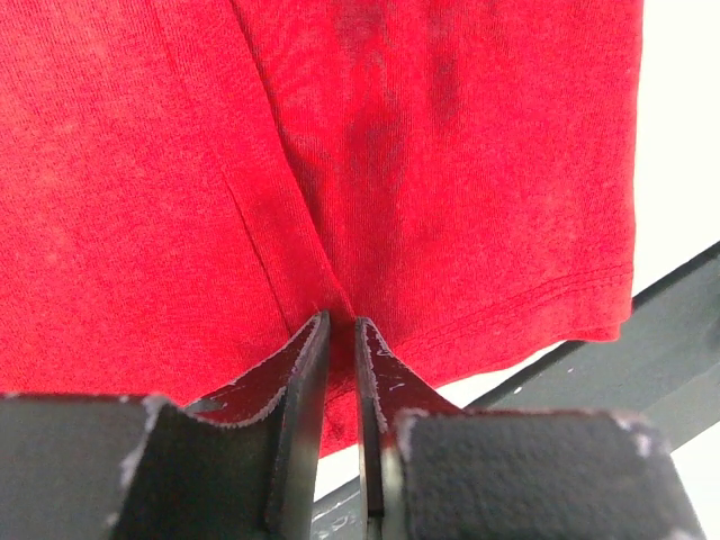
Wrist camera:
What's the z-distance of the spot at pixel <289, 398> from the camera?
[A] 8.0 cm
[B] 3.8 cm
A
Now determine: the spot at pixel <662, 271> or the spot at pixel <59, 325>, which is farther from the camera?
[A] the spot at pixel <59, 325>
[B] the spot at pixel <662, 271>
B
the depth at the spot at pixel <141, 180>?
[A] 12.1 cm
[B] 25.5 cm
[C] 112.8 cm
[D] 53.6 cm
A
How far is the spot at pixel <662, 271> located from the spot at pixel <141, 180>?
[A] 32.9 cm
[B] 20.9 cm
B
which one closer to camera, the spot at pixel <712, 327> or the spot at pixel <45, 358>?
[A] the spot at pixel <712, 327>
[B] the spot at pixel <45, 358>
B
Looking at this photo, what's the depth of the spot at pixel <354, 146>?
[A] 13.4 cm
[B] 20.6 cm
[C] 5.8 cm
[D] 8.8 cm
A
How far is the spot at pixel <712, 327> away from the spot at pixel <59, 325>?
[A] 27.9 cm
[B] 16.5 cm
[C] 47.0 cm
A
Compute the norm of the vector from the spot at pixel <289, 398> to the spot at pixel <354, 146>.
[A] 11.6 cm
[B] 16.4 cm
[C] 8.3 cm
C
